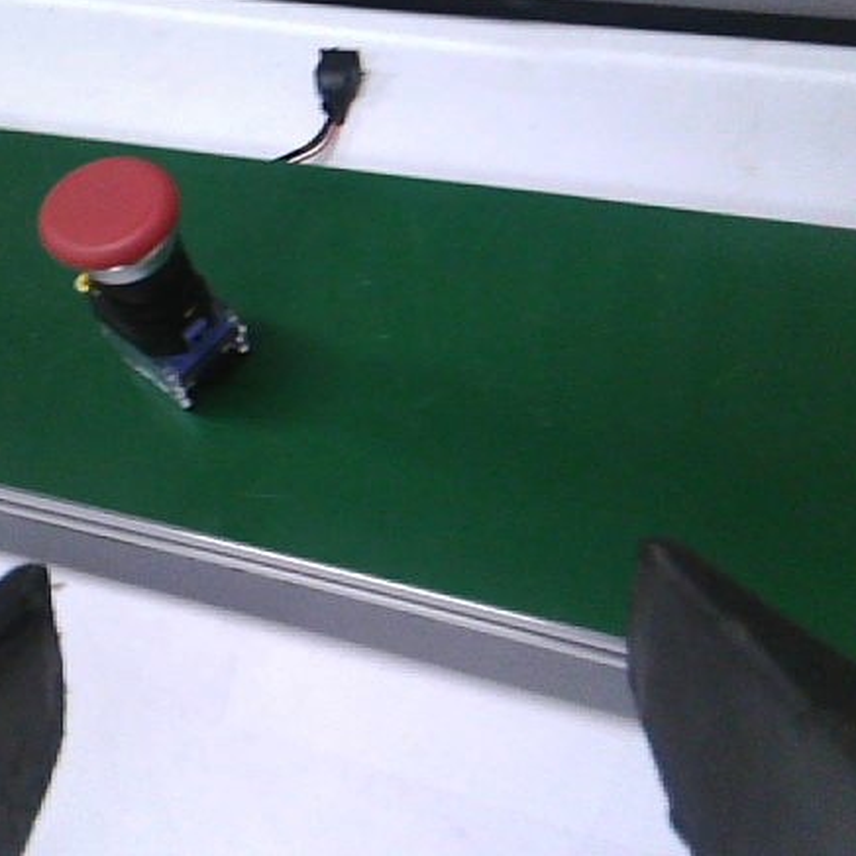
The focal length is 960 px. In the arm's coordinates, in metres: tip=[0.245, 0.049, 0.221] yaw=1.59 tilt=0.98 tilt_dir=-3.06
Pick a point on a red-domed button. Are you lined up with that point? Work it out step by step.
Red-domed button: at (110, 213)
Where the gripper would land if lowered straight down: (411, 839)
Error right in the picture ≈ -0.063 m
Error up in the picture ≈ 0.126 m
Picture right, in the arm's axes = (cos(yaw), sin(yaw)) = (cos(1.59), sin(1.59)) = (-0.019, 1.000)
Picture up, in the arm's axes = (-sin(yaw), cos(yaw)) = (-1.000, -0.019)
Move = error right × picture right + error up × picture up = -0.063 × (-0.019, 1.000) + 0.126 × (-1.000, -0.019) = (-0.125, -0.065) m
Goal = tip + move = (0.245, 0.049) + (-0.125, -0.065) = (0.120, -0.016) m
Length of the move = √((-0.125)² + (-0.065)²) = 0.141 m
Lined up (within 0.02 m)? 0.141 ≥ 0.02, so no
